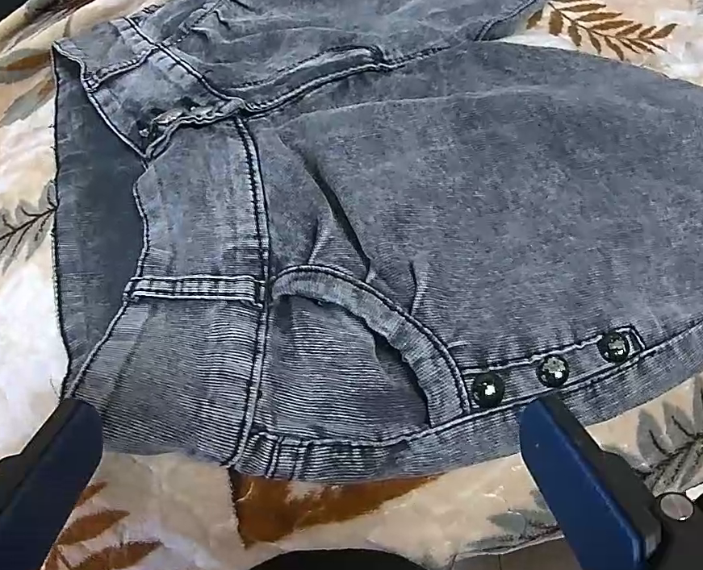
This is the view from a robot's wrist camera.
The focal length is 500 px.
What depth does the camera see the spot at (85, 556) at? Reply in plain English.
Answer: It's 0.187 m away.
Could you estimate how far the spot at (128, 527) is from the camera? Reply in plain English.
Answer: Close to 0.190 m.
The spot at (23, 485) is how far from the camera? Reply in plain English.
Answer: 0.067 m or so.
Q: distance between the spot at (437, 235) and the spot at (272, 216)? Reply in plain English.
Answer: Roughly 0.074 m.
